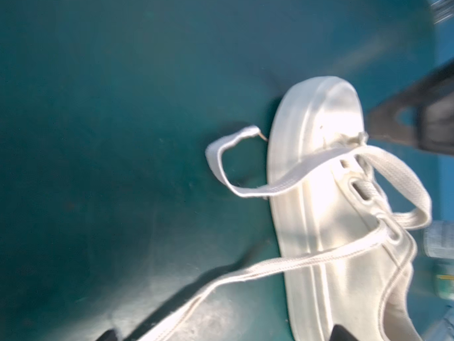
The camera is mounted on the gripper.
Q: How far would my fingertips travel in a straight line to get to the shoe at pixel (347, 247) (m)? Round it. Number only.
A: 0.12
